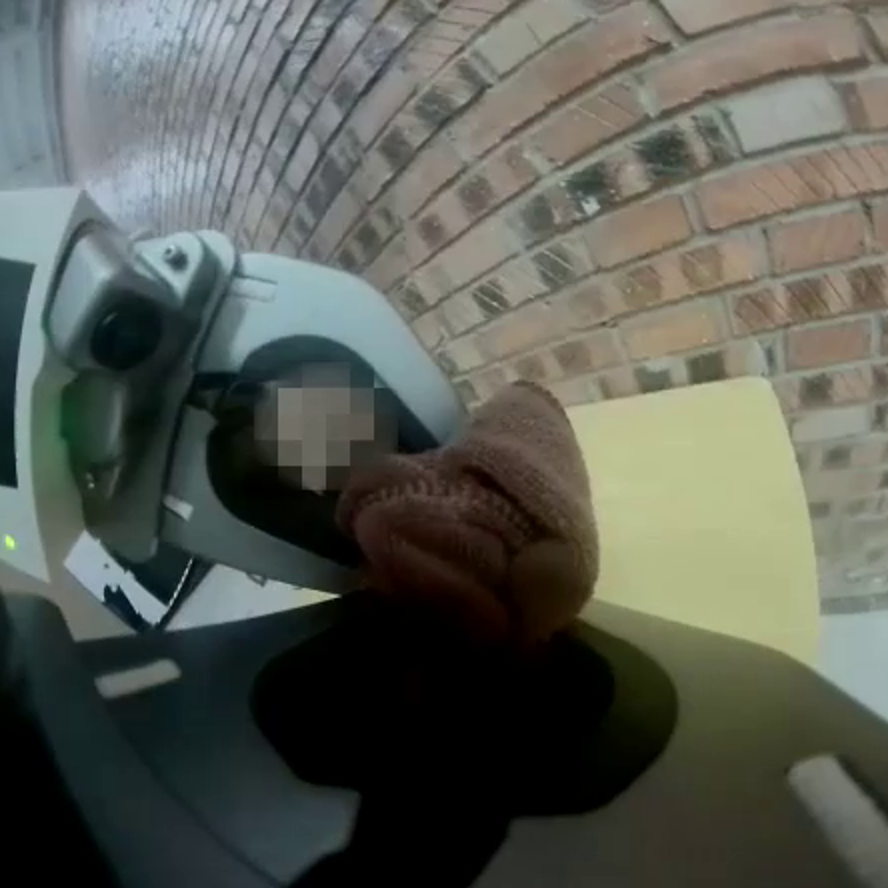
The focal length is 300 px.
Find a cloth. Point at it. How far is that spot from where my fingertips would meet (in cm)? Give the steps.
Where the fingertips would meet: at (453, 575), depth: about 10.7 cm
Cloth: at (481, 505), depth: about 7.6 cm
Forward = object depth - fingertip depth = 7.6 - 10.7 = -3.1 cm
Right of the fingertips: about 0.9 cm
Down from the fingertips: about -3.5 cm
Distance = sqrt(forward^2 + right^2 + down^2) = sqrt((-3.1)^2 + 0.9^2 + (-3.5)^2) = 4.8 cm
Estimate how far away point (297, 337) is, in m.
0.08
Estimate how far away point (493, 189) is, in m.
0.29
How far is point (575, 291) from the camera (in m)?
0.34
